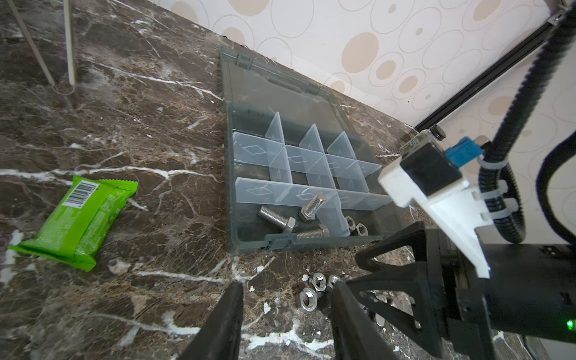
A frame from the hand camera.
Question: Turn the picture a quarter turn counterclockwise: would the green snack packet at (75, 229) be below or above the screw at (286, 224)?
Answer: below

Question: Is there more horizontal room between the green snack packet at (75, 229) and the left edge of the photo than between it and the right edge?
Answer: no

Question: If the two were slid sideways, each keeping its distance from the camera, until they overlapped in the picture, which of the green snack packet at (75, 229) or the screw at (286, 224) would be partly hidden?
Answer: the screw

